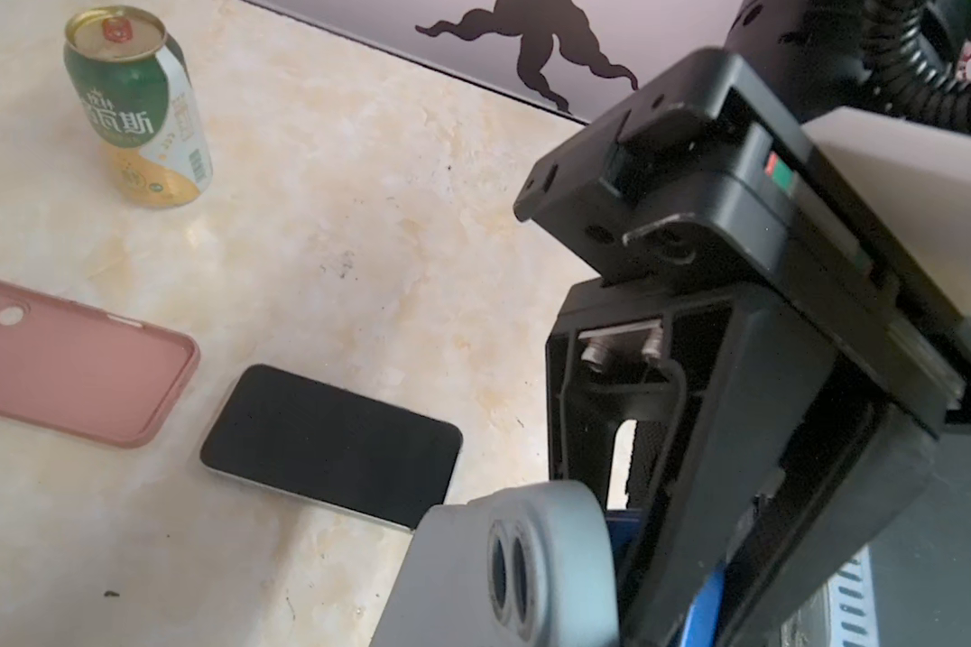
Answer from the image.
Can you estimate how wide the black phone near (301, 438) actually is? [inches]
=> around 2.7 inches
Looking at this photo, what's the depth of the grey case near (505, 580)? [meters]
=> around 0.111 meters
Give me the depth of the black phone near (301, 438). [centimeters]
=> around 37.9 centimeters
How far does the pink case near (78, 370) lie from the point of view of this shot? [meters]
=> around 0.374 meters
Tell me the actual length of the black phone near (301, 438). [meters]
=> around 0.146 meters
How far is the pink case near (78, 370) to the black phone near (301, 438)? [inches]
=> around 5.6 inches
